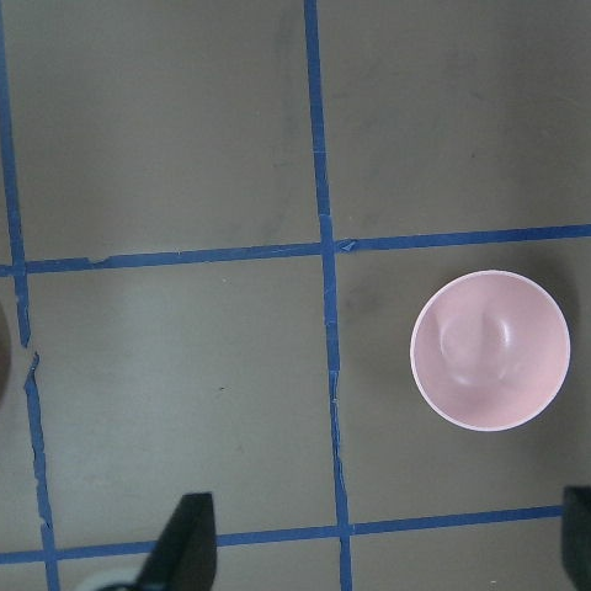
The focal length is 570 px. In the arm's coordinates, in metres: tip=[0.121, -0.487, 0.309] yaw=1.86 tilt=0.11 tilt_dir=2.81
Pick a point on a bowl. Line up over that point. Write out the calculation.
Bowl: at (491, 335)
Spot straight below the gripper: (338, 361)
Offset right in the picture ≈ 0.126 m
Offset up in the picture ≈ 0.018 m
Picture right, in the arm's axes = (cos(yaw), sin(yaw)) = (cos(1.86), sin(1.86)) = (-0.285, 0.958)
Picture up, in the arm's axes = (-sin(yaw), cos(yaw)) = (-0.958, -0.285)
Move = offset right × picture right + offset up × picture up = 0.126 × (-0.285, 0.958) + 0.018 × (-0.958, -0.285) = (-0.053, 0.116) m
New position = tip + move = (0.121, -0.487) + (-0.053, 0.116) = (0.068, -0.371) m
Length of the move = √((-0.053)² + 0.116²) = 0.128 m
Lined up already (within 0.02 m)? 0.128 ≥ 0.02, so no
